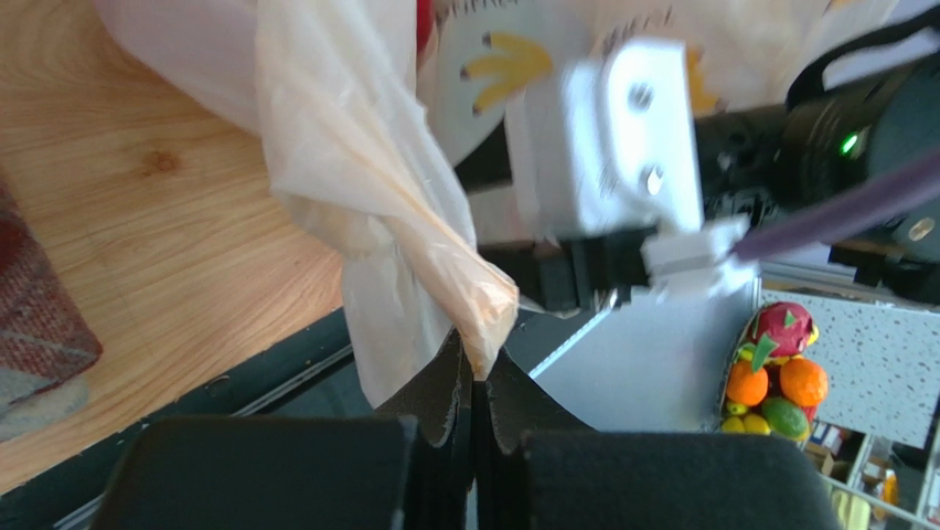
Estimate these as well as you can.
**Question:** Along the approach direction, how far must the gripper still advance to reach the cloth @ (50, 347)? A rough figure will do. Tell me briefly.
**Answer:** 0.01 metres or so.

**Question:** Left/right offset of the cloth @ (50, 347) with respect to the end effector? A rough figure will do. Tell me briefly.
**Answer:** It comes to 0.17 metres to the left.

